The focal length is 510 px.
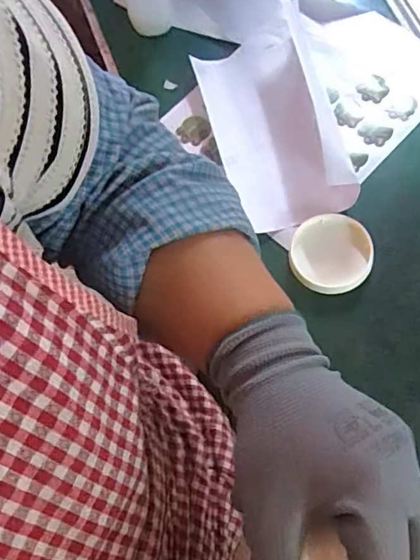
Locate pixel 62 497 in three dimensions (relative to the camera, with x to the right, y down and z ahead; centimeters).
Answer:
(-5.9, 9.2, 21.3)

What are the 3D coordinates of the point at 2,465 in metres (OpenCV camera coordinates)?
(-0.075, 0.071, 0.197)

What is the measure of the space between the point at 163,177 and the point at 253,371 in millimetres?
124

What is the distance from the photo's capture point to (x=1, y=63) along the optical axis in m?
0.243

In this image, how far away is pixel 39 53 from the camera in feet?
0.864

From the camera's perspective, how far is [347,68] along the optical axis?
0.560 meters

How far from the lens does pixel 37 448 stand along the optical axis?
205 mm

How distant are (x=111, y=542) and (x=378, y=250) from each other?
14.57 inches

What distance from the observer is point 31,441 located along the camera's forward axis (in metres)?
0.204

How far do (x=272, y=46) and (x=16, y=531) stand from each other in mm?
546

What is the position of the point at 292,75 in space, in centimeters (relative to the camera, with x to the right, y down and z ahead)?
(9.0, -20.4, 53.4)

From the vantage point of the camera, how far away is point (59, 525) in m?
0.214

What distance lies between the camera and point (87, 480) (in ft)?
0.728

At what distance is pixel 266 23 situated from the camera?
594 millimetres

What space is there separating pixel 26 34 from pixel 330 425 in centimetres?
22.3

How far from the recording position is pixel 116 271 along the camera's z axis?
286 millimetres
